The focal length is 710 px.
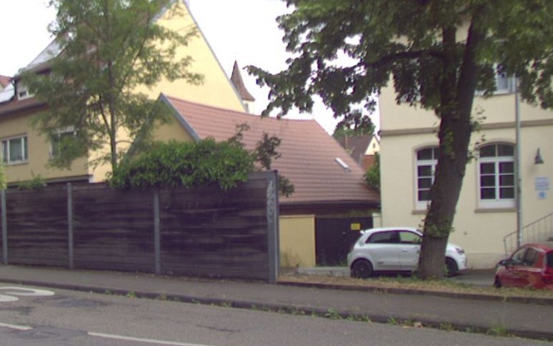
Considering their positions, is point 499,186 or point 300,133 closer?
point 499,186

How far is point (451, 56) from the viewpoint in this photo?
50.3 ft

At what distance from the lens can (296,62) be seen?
50.2ft

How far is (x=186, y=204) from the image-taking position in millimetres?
14703

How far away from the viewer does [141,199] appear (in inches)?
609

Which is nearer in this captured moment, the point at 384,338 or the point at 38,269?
the point at 384,338

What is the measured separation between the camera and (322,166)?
35.9 metres

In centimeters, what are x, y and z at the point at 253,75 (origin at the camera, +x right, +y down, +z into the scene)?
(-54, -203, 1565)

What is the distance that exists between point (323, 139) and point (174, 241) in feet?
82.9

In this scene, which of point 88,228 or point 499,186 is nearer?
point 88,228

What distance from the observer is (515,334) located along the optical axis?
349 inches

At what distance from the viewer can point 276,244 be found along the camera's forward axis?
13.4m

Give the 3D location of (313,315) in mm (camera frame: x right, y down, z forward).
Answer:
(504, 1988, 10379)

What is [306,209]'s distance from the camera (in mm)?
30028

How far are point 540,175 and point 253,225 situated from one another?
14.3 meters

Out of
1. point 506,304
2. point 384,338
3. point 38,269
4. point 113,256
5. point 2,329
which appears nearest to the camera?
point 384,338

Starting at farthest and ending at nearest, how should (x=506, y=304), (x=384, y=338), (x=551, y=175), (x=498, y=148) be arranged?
(x=498, y=148)
(x=551, y=175)
(x=506, y=304)
(x=384, y=338)

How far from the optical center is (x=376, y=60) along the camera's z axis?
1571cm

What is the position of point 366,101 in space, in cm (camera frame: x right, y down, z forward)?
(198, -158, 1709)

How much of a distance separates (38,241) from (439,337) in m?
12.0

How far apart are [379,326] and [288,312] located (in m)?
1.55

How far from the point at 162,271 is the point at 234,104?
27.1 m

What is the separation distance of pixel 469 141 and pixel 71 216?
9093 millimetres
